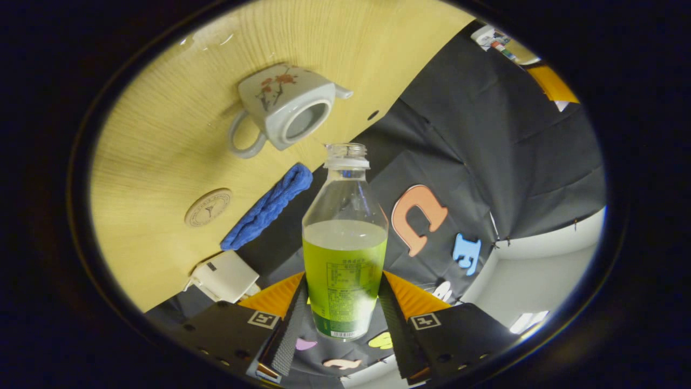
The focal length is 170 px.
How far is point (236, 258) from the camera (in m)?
0.482
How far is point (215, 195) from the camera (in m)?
0.224
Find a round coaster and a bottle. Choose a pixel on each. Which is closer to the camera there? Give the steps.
Round coaster: pixel (209, 206), depth ≈ 23.0 cm
Bottle: pixel (344, 220), depth ≈ 10.3 cm
Depths: 10.3 < 23.0
Closer: bottle
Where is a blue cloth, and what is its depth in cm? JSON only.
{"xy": [296, 181], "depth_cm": 46.7}
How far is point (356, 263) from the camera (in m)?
0.098
